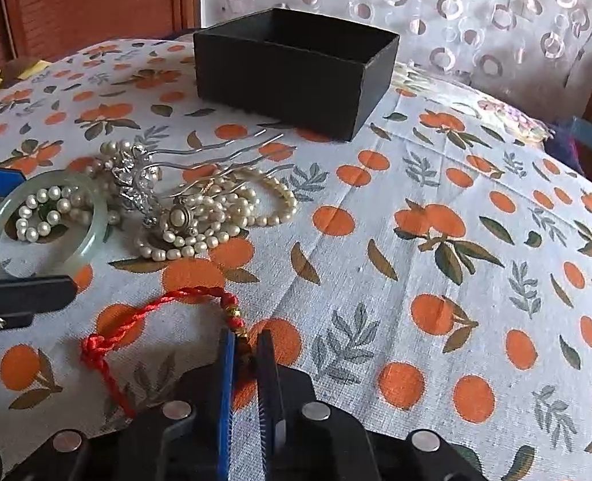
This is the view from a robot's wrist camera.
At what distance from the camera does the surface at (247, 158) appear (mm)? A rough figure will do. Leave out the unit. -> 208
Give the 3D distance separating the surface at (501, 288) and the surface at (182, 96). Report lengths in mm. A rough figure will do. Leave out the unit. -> 265
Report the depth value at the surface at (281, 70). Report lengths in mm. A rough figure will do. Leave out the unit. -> 211
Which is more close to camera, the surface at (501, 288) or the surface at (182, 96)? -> surface at (501, 288)
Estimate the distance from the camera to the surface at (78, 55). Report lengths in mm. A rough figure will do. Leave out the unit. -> 353
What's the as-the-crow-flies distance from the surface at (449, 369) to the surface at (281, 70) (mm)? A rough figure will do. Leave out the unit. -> 195
